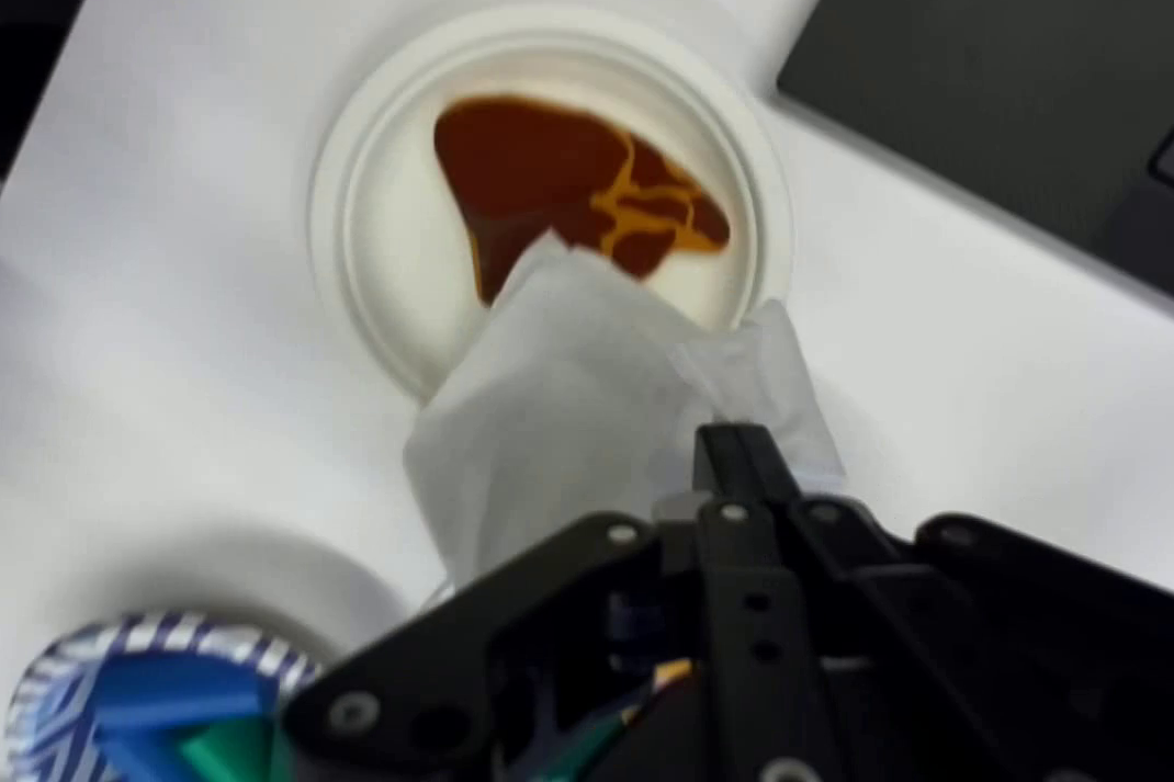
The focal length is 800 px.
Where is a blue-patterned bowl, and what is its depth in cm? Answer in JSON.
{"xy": [37, 693], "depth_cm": 29.5}
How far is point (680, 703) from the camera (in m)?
0.090
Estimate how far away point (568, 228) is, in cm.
26.4
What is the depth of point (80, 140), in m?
0.259
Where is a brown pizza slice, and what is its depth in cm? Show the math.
Pixel: (535, 169)
Endpoints: (455, 202), (683, 169)
Size in pixels = √((683 − 455)² + (202 − 169)²) = 230 px
Real size ≈ 7.4 cm
Depth = focal length × real size ÷ size in pixels = 800 × 7.4 ÷ 230 = 25.7 cm
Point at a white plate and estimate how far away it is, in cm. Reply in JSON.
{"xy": [332, 228], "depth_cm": 26.6}
